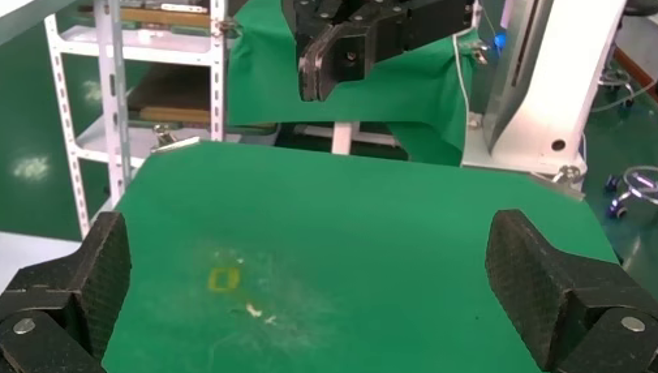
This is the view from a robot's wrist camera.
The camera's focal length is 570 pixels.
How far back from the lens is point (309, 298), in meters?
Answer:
0.575 m, roughly.
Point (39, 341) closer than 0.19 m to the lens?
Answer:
yes
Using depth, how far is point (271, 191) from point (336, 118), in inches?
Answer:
approx 29.5 in
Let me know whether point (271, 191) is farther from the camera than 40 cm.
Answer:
yes
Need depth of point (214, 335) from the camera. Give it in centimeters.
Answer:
Point (214, 335) sits about 51.7 cm away.
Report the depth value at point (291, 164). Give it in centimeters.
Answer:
78.8 cm or so.
